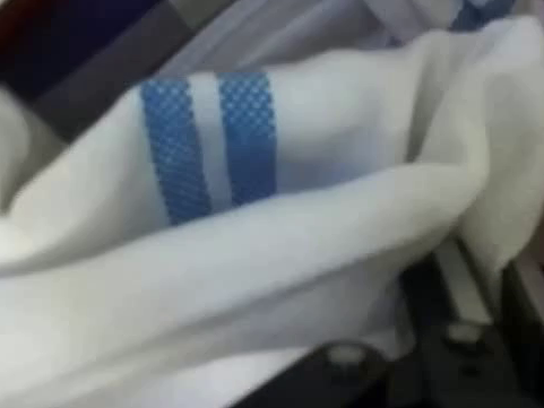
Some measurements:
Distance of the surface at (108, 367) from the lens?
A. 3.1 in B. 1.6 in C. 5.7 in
C. 5.7 in
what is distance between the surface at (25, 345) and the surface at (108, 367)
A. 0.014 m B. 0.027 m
A. 0.014 m
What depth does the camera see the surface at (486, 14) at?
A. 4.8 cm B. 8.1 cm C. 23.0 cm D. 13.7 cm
C. 23.0 cm
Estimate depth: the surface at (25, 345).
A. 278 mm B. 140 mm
B. 140 mm
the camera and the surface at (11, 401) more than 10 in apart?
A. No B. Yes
A. No
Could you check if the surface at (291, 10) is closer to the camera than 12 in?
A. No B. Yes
B. Yes
